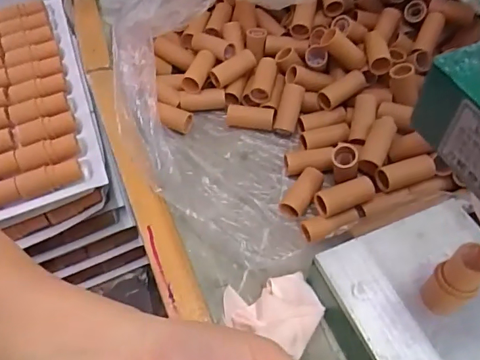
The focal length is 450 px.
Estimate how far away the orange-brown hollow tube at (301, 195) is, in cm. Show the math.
Opposite edges: (316, 169), (287, 214)
Physical size ≈ 4.7 cm
Apparent size = √((316 − 287)² + (214 − 169)²) = 54 px
Distance = focal length × physical size / apparent size = 450 × 4.7 / 54 = 39.2 cm
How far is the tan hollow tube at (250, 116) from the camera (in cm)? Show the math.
Opposite edges: (226, 115), (273, 120)
Physical size ≈ 4.6 cm
Apparent size = √((273 − 226)² + (120 − 115)²) = 47 px
Distance = focal length × physical size / apparent size = 450 × 4.6 / 47 = 44.0 cm
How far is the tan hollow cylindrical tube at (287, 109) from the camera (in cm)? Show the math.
Opposite edges: (295, 84), (282, 133)
Physical size ≈ 4.9 cm
Apparent size = √((295 − 282)² + (133 − 84)²) = 51 px
Distance = focal length × physical size / apparent size = 450 × 4.9 / 51 = 43.2 cm
